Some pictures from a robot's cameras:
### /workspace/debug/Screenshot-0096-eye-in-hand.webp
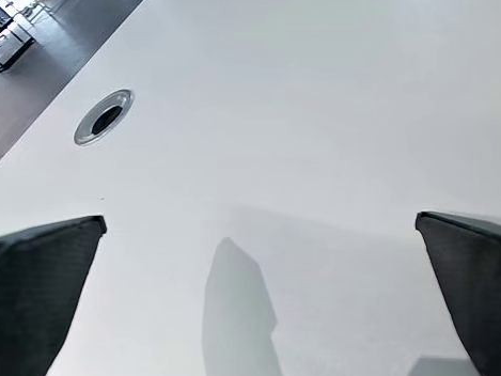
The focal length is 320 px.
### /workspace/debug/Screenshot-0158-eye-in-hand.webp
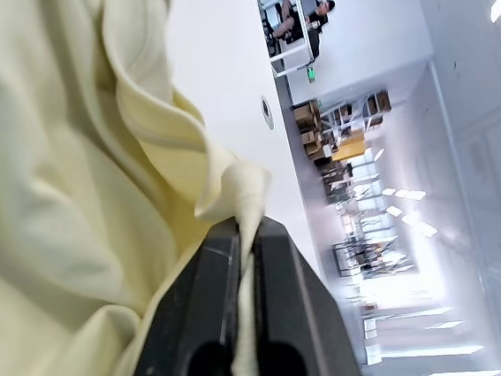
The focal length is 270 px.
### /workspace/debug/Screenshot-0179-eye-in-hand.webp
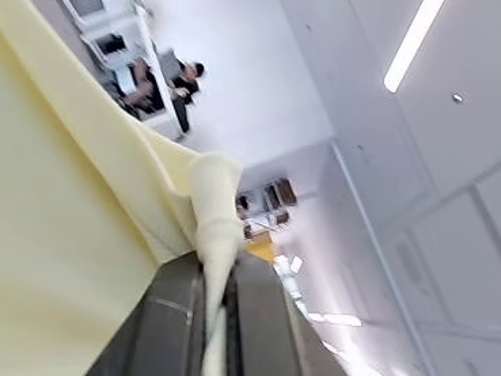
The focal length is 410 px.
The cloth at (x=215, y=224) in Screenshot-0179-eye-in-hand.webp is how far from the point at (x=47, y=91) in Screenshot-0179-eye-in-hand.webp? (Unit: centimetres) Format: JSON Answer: {"estimate_cm": 5.0}
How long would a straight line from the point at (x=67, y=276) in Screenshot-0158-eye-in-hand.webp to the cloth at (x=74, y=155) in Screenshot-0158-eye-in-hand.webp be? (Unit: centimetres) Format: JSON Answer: {"estimate_cm": 4.6}
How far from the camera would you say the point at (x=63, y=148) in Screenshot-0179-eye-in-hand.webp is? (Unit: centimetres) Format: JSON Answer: {"estimate_cm": 10.1}
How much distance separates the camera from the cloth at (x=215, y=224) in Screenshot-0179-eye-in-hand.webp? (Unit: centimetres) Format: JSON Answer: {"estimate_cm": 8.3}
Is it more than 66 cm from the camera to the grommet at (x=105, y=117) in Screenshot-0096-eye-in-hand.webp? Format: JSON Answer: {"estimate": false}
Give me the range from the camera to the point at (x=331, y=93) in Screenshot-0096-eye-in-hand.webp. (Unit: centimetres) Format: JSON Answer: {"estimate_cm": 17.8}
